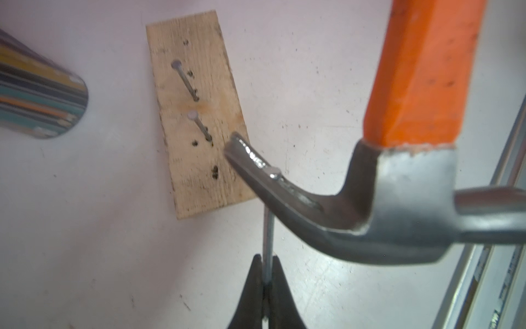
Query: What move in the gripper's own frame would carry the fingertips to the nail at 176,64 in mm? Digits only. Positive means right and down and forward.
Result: -68, -87, +97
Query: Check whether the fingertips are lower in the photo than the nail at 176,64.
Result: yes
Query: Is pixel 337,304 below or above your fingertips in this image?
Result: below
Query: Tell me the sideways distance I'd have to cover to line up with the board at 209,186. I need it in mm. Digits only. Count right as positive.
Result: -50
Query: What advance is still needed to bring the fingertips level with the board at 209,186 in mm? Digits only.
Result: 78
